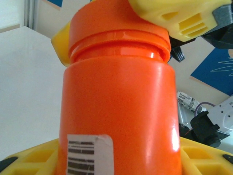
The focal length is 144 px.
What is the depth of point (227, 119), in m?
0.36
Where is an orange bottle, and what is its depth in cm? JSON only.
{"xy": [120, 109], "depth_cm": 5.0}
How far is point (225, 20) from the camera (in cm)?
7.1
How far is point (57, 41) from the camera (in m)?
0.08
